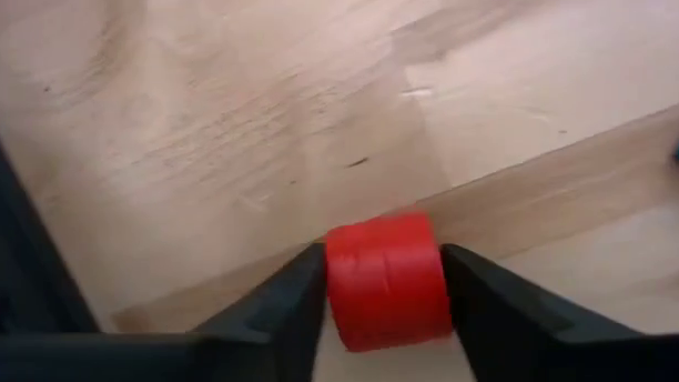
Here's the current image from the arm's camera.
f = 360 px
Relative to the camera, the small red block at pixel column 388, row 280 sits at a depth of 9.1 cm.
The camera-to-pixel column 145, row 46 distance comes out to 10.8 cm.
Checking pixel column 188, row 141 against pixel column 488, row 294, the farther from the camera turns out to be pixel column 188, row 141.
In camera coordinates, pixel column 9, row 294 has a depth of 10.7 cm.
